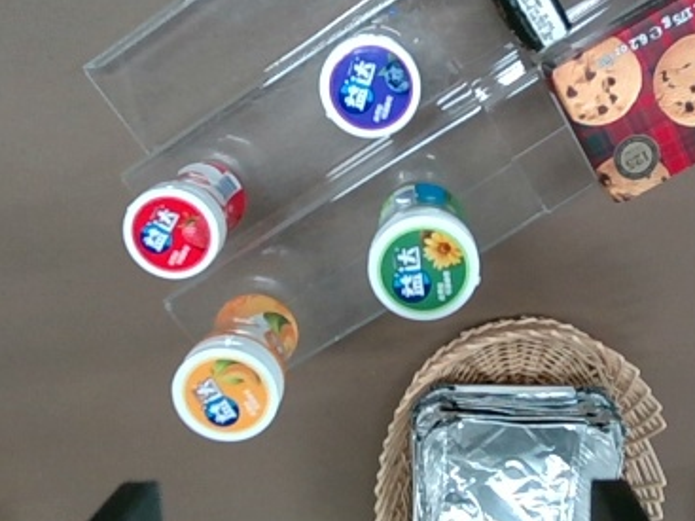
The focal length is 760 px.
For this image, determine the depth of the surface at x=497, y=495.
0.591m
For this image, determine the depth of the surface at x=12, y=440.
0.696m
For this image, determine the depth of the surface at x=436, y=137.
0.544m
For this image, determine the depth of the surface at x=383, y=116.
0.385m
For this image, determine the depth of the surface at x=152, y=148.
0.590m
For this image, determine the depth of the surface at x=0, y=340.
0.663m
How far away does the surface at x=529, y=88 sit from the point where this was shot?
0.532m
